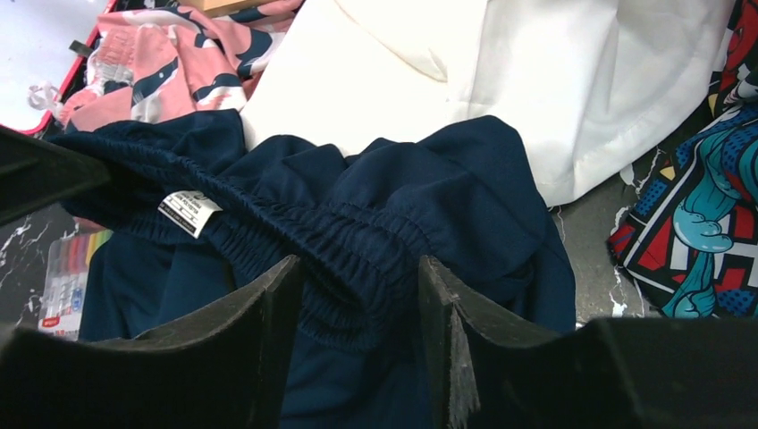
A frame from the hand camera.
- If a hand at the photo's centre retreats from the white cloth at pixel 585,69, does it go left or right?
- left
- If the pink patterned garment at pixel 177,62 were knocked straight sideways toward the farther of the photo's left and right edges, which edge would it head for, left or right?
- right
